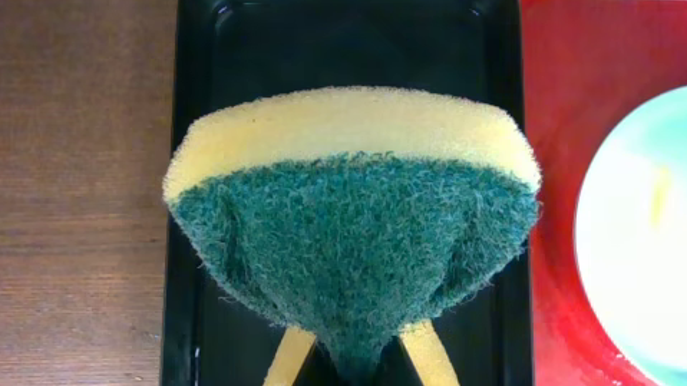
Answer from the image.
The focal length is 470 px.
Question: Depth to point (611, 175), please. (in centimetres)
Answer: 27.5

Question: Please give distance of point (548, 287) from the black tray at pixel (333, 7). (in centimetres)
Answer: 21.5

Question: How far is point (365, 43) from where the picture was taken in centimetres?
Answer: 28.7

Question: What is the Euclidean distance between point (395, 49) and point (238, 62) in centimetres?
Answer: 9.7

Question: Compute the depth of point (3, 370) in camera coordinates. (in centimetres)
Answer: 27.4

Question: Distance from point (611, 175) to point (3, 370) in centimetres?
Answer: 37.4

